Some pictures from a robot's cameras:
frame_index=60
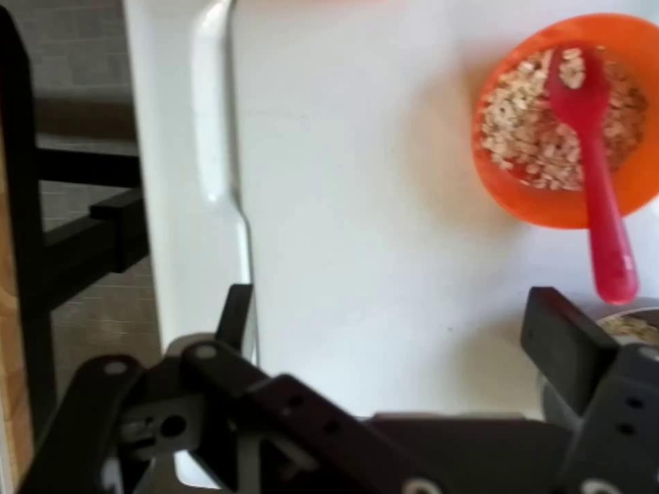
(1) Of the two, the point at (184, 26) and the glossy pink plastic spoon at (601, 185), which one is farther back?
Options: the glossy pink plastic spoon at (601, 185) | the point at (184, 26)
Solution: the point at (184, 26)
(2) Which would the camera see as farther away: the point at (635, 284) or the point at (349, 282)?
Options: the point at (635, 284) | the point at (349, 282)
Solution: the point at (349, 282)
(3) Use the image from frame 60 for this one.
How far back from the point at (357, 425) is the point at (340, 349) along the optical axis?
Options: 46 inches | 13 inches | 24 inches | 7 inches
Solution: 13 inches
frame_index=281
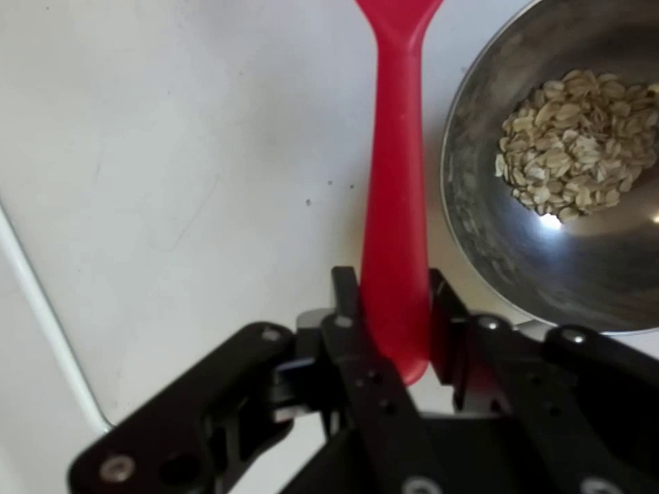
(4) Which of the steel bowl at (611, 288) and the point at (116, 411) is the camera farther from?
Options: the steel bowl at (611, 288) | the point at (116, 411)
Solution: the point at (116, 411)
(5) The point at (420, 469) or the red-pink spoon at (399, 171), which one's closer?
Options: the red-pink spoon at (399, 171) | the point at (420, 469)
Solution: the point at (420, 469)
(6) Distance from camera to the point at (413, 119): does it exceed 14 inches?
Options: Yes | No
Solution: No
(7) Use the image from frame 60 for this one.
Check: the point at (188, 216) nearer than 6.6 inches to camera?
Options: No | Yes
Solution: No
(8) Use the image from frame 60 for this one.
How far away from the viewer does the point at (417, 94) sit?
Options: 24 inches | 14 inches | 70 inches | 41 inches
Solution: 14 inches
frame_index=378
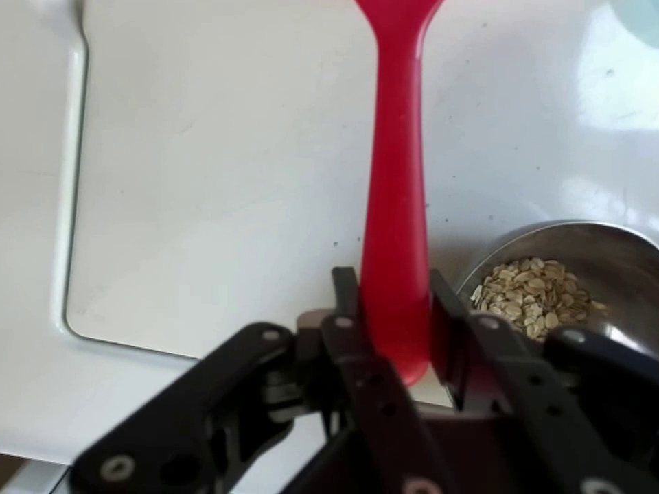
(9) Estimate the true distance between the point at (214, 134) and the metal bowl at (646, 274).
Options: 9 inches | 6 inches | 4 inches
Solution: 9 inches
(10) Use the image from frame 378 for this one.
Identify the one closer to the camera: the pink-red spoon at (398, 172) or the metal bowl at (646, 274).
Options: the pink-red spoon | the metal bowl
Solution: the pink-red spoon
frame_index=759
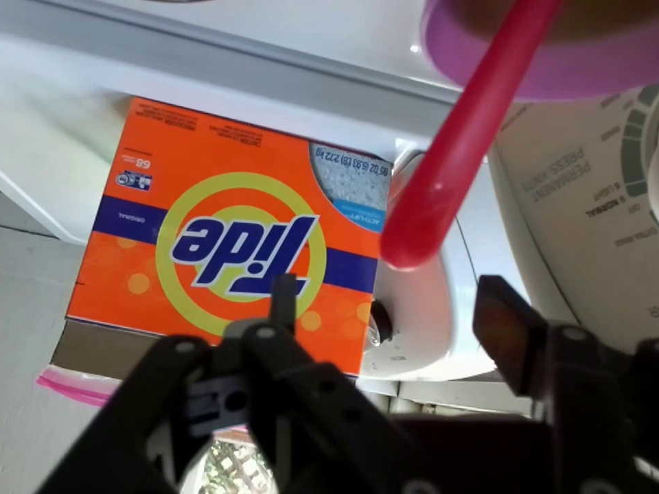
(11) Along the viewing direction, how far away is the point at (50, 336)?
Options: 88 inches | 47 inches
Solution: 47 inches
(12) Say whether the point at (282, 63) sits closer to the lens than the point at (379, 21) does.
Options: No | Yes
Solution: No
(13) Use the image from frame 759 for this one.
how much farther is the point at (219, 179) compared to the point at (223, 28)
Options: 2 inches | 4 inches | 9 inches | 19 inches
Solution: 4 inches
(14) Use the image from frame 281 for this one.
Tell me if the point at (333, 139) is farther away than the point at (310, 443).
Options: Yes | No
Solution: No
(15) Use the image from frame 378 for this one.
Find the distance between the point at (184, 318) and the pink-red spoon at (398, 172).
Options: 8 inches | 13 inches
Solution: 8 inches
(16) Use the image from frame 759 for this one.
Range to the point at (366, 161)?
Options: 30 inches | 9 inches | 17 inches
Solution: 17 inches
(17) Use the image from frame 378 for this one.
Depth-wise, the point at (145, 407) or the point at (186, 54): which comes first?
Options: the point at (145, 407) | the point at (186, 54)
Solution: the point at (145, 407)
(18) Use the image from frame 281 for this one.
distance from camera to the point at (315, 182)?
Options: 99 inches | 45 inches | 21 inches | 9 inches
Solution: 9 inches
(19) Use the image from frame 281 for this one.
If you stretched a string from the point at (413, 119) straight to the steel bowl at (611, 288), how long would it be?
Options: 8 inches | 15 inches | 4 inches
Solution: 4 inches
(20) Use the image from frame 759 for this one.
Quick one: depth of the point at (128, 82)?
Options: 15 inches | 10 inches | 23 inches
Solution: 15 inches
